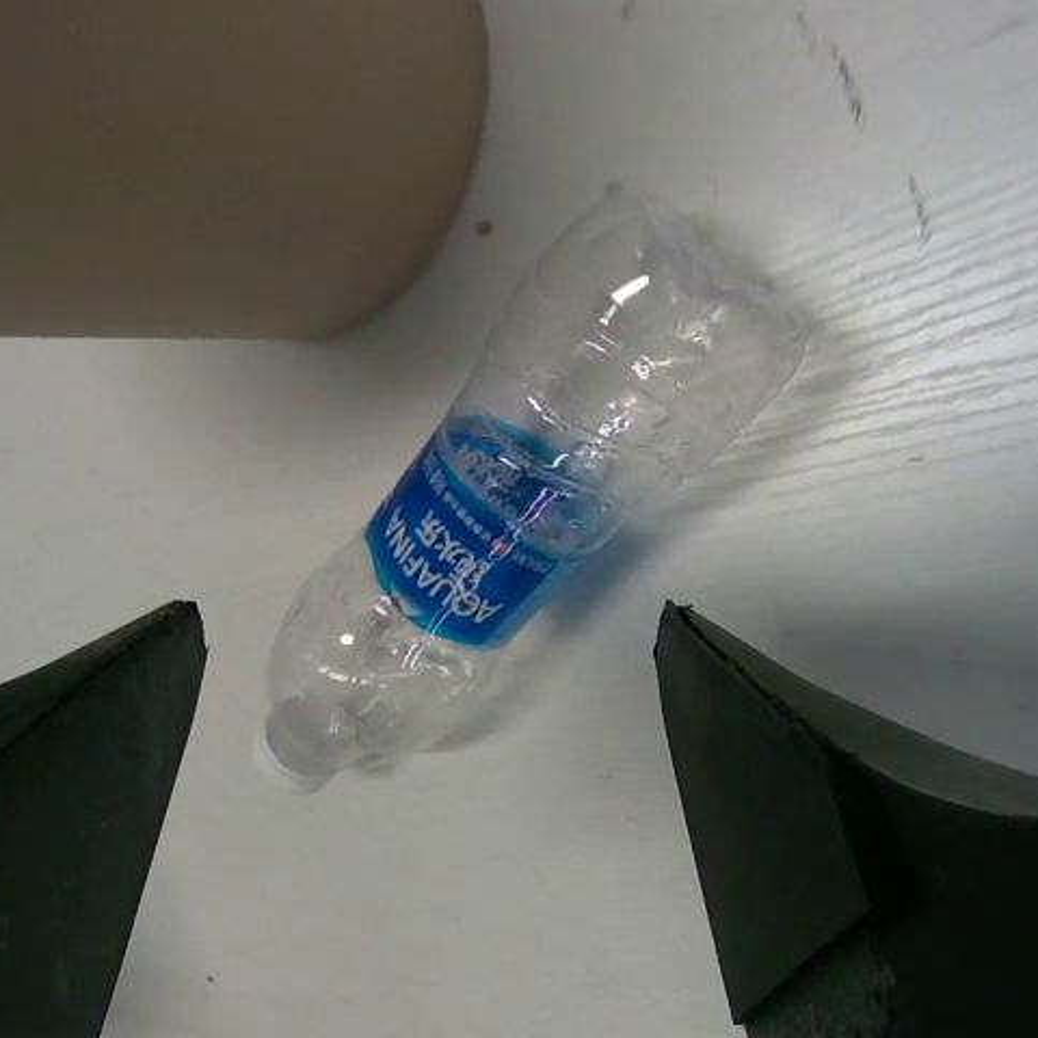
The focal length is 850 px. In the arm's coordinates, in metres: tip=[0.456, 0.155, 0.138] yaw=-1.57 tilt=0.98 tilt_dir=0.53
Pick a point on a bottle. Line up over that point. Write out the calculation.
Bottle: at (641, 347)
Spot straight below the gripper: (691, 562)
Gap right in the picture ~ 0.009 m (as if seen from straight overhead; perspective puts the point's pixel left of the landing spot)
Gap up in the picture ~ 0.055 m
Picture right, in the arm's axes = (cos(yaw), sin(yaw)) = (cos(-1.57), sin(-1.57)) = (0.001, -1.000)
Picture up, in the arm's axes = (-sin(yaw), cos(yaw)) = (1.000, 0.001)
Move = gap right * picture right + gap up * picture up = 0.009 * (0.001, -1.000) + 0.055 * (1.000, 0.001) = (0.055, -0.009) m
Goal = tip + move = (0.456, 0.155) + (0.055, -0.009) = (0.511, 0.146) m
Distance to move = sqrt(0.055**2 + (-0.009)**2) = 0.056 m
Lined up before moving (within 0.02 m)? 0.056 >= 0.02, so no
